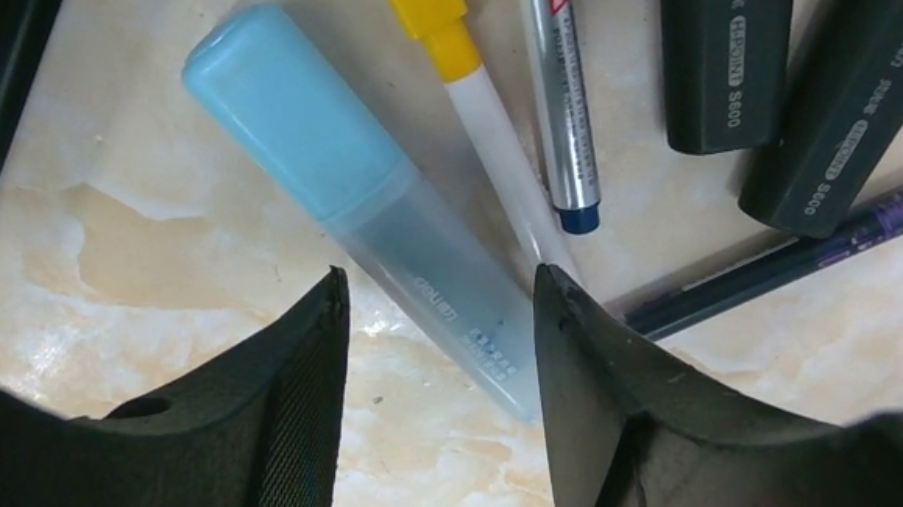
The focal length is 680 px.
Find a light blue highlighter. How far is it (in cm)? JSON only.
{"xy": [262, 80], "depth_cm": 12.3}
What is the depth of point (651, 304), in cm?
16.7
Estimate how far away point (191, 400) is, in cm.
7.8
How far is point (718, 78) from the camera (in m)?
0.13
